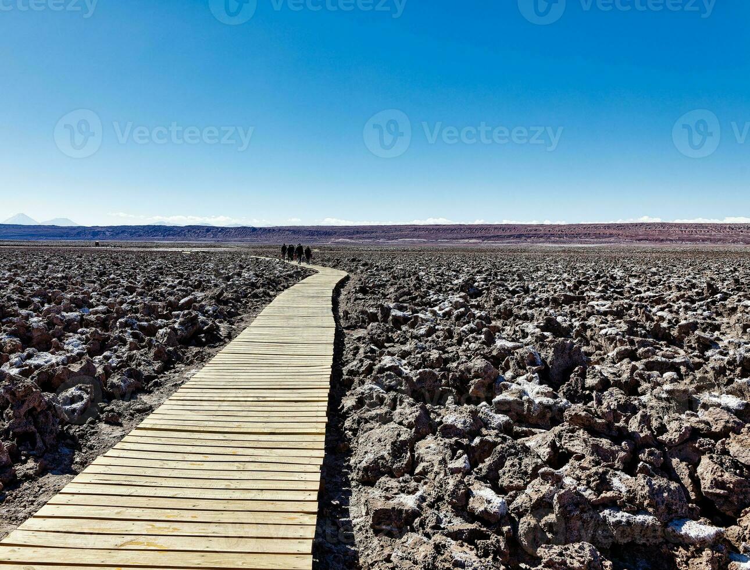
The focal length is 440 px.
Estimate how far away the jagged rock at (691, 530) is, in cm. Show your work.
Opposite edges: (665, 528), (723, 535)
Real span ≈ 37.7 cm
Span in pixels = sqrt((723 - 665)^2 + (535 - 528)^2) = 58 px
Distance = focal length * real span / span in pixels = 440 * 37.7 / 58 = 286.0 cm
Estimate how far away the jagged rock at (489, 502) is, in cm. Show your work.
Opposite edges: (469, 488), (507, 509)
Real span ≈ 30.7 cm
Span in pixels = sqrt((507 - 469)^2 + (509 - 488)^2) = 43 px
Distance = focal length * real span / span in pixels = 440 * 30.7 / 43 = 314.1 cm
